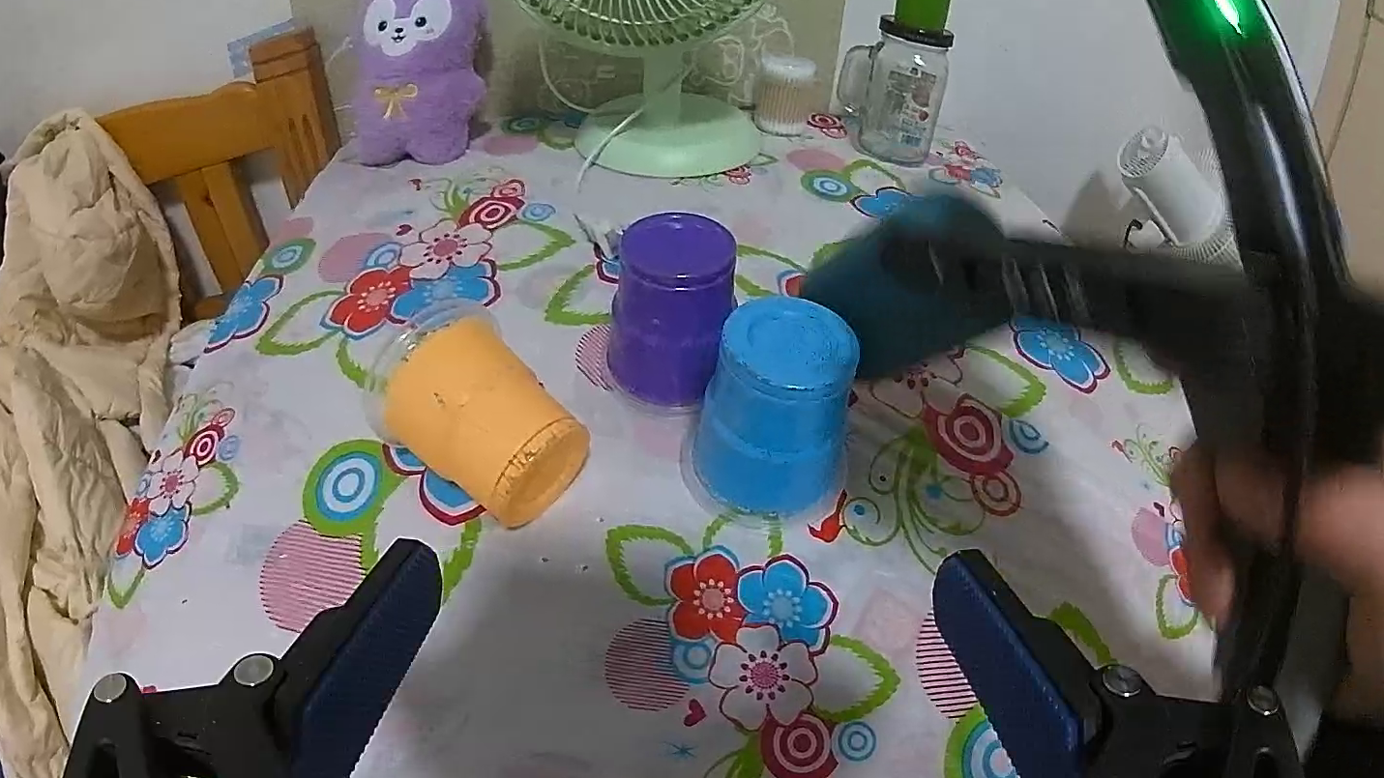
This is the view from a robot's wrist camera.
Query: Is the statement that the purple plush toy outsizes the orange cup at pixel [484, 420] in real life untrue?
Result: No
Query: To nest the purple cup at pixel [672, 304] onto the purple plush toy, which horizontal direction must the purple cup at pixel [672, 304] move as the camera sees it: left or right?
Result: Left
Query: If a label said the purple plush toy is shorter than the blue cup at pixel [779, 406], would the label be inaccurate?
Result: Yes
Query: Suppose the lens is sharp at the distance of the purple plush toy. Is the blue cup at pixel [779, 406] blurry from being in front of the focus or behind the focus?
Result: In front of the focus
Query: If the camera may only move in a straight line, which of the purple plush toy or the orange cup at pixel [484, 420] is the longer trip to bump?
Result: The purple plush toy
Query: Which side edge, left or right, would the purple plush toy leave the frame through if it took the longest horizontal path out?
Result: Right
